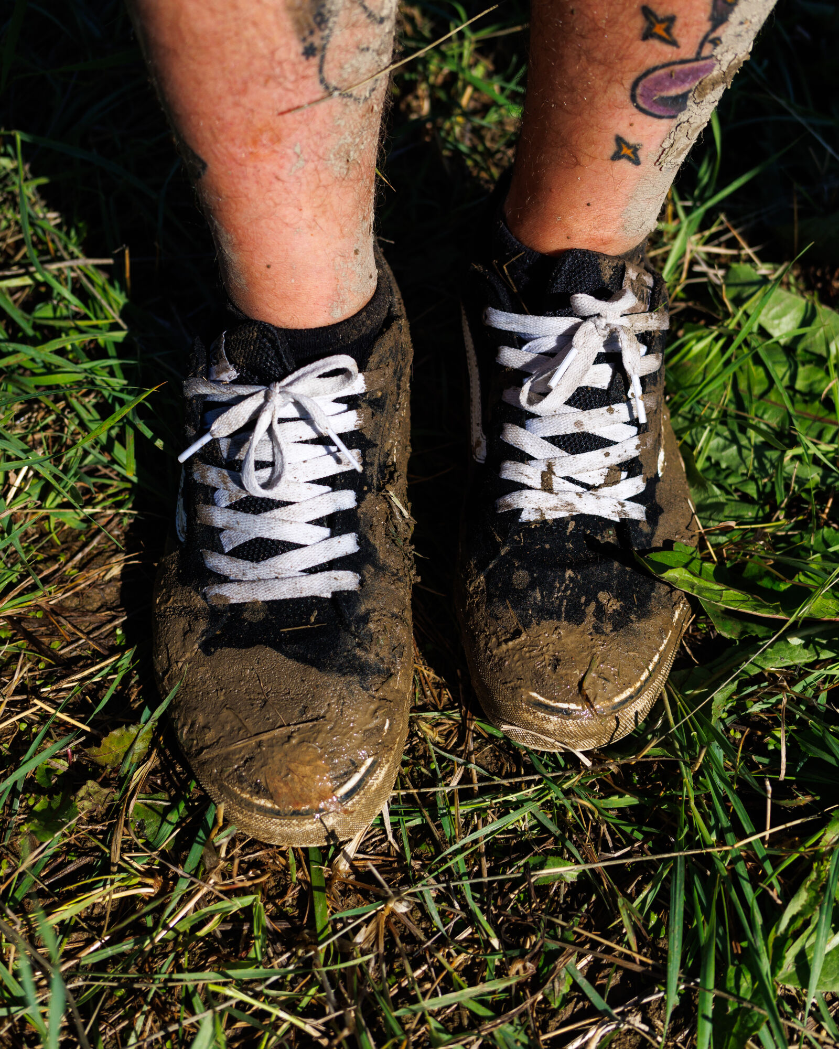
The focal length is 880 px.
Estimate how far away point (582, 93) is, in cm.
34.0
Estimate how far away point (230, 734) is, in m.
0.358
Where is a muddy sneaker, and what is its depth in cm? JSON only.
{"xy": [292, 574], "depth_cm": 37.6}
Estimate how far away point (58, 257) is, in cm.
51.5
